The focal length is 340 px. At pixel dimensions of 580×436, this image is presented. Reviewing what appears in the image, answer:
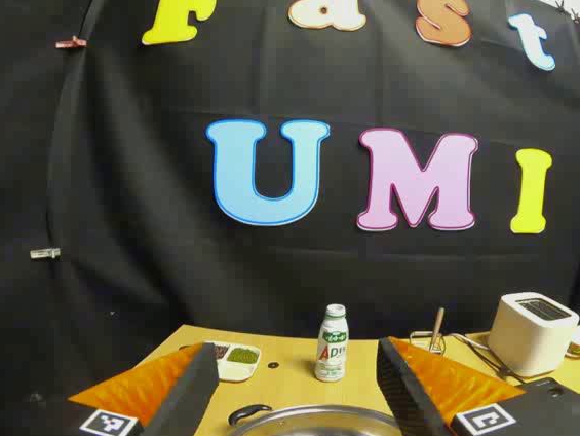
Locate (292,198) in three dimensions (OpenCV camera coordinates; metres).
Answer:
(0.006, -0.061, 0.931)

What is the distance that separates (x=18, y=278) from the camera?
2.300 feet

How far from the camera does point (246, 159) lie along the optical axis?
0.916 m

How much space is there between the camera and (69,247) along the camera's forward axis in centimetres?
89.4

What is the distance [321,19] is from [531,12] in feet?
3.324

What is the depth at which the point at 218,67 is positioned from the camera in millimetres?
887

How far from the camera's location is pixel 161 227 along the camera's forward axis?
0.925 meters

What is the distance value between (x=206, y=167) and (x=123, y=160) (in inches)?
10.51

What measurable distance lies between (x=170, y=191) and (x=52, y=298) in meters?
0.597

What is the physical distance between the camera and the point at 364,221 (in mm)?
939

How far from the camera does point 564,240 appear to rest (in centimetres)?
95.3

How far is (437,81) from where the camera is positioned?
909 mm

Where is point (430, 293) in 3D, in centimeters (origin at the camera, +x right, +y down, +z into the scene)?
(44.3, 27.7, 95.7)

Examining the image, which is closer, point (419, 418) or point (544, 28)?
point (419, 418)

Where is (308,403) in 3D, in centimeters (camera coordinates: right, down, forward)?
(3.5, 41.7, 55.8)

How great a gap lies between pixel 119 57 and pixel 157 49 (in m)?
0.139

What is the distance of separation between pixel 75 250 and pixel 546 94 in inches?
71.78

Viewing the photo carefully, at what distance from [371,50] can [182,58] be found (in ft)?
1.963

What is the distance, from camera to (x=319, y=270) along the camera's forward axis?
955mm

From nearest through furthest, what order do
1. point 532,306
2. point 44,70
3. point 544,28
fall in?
point 532,306 → point 44,70 → point 544,28

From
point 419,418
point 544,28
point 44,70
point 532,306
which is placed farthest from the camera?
point 544,28

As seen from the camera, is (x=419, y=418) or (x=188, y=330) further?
(x=188, y=330)
